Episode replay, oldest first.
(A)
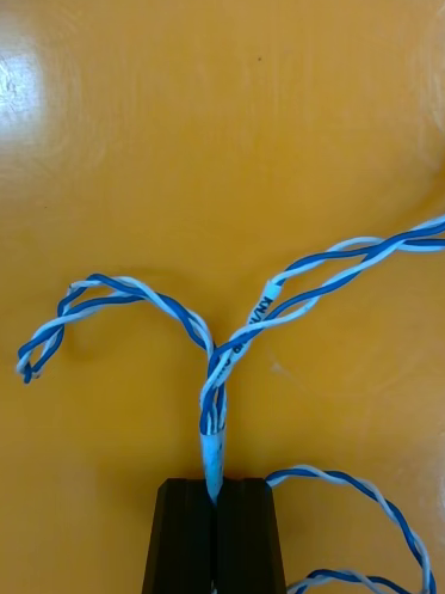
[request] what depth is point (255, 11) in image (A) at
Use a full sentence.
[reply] Point (255, 11) in image (A) has a depth from the camera of 81 mm.
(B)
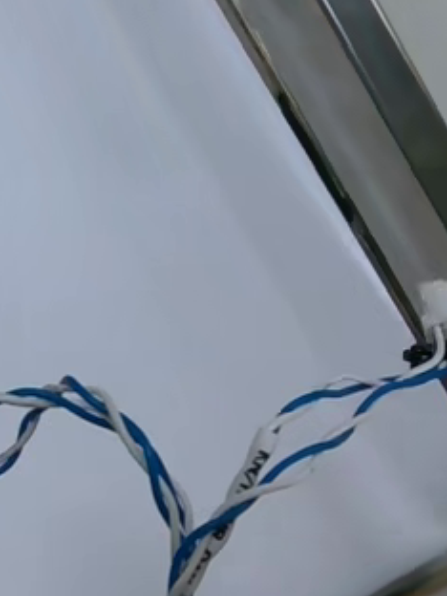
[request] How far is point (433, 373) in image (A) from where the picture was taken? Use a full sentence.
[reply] From the lens, point (433, 373) in image (A) is about 100 mm away.
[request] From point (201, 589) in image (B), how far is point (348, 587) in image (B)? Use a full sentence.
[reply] The vector from point (201, 589) in image (B) to point (348, 587) in image (B) has a length of 43 mm.
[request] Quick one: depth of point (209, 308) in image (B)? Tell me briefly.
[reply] Point (209, 308) in image (B) sits 209 mm from the camera.
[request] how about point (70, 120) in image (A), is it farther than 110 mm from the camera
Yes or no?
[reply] No
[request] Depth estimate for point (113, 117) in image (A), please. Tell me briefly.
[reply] Point (113, 117) in image (A) sits 87 mm from the camera.
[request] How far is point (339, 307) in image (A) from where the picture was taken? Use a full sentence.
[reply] The z-distance from the camera to point (339, 307) in image (A) is 97 mm.
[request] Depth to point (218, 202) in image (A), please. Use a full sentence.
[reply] Point (218, 202) in image (A) appears at a camera distance of 91 mm.
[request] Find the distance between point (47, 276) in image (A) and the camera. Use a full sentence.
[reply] From the lens, point (47, 276) in image (A) is about 96 mm away.
